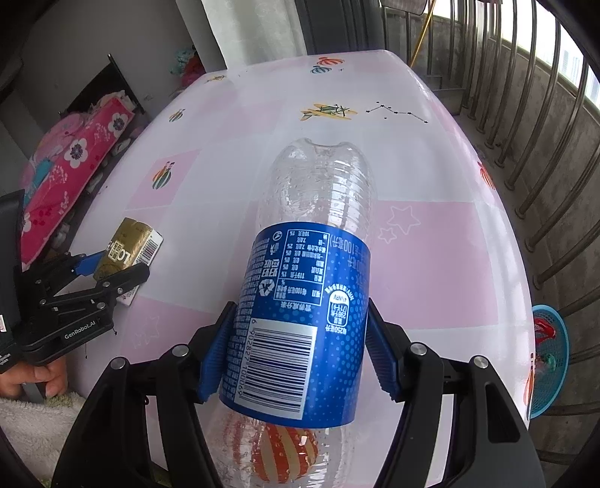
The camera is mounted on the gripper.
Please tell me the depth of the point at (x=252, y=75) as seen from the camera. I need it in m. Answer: Roughly 0.413 m from the viewpoint.
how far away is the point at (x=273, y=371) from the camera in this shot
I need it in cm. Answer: Close to 7.0 cm.
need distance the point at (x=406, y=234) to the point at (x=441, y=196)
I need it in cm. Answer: Roughly 5.2 cm.
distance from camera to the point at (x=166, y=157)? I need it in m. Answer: About 0.284 m.
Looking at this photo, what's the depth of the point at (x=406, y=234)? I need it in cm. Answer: 14.9 cm, roughly.
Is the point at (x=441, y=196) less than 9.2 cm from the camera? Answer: nope
